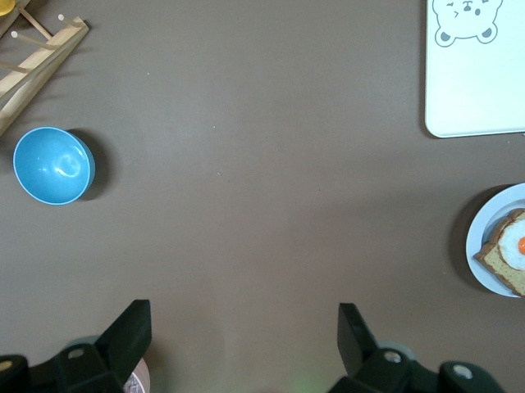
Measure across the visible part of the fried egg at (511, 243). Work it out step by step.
Physical size ≈ 7.7 cm
Endpoints: (511, 223), (511, 266)
Size in pixels = 266 − 223 = 43 px
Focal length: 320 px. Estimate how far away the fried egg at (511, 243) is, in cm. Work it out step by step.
Depth = focal length × physical size / size in pixels = 320 × 7.7 / 43 = 57.3 cm
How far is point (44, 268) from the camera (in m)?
0.639
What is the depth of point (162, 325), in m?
0.656
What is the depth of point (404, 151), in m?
0.582
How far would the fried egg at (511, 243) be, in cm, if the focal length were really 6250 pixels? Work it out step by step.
Depth = focal length × physical size / size in pixels = 6250 × 7.7 / 43 = 1119.2 cm
